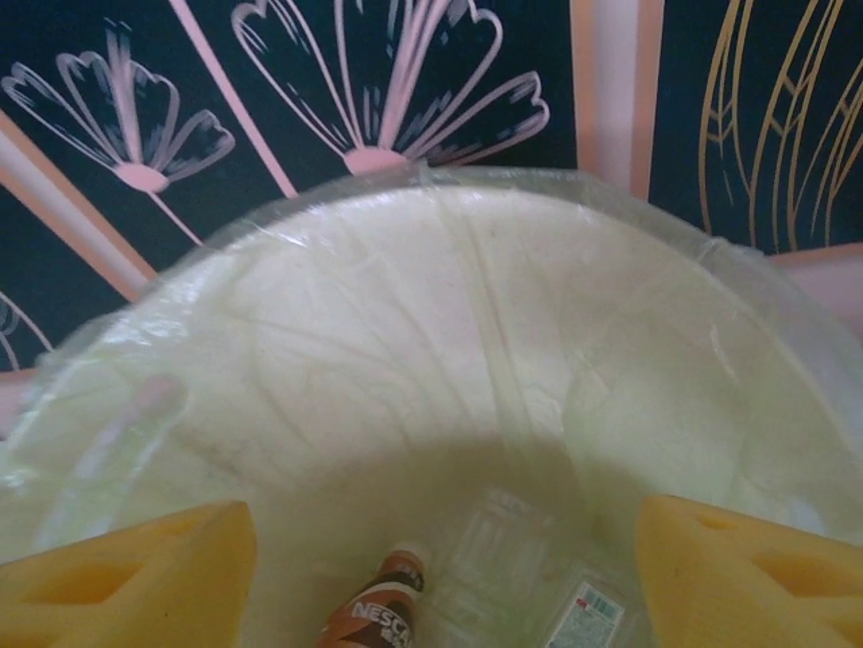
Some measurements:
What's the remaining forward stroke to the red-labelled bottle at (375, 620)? ~13.5 cm
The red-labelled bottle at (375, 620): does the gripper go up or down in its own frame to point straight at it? down
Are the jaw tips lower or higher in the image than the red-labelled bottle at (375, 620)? higher
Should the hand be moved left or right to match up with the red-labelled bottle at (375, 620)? left
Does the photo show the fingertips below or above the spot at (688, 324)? below
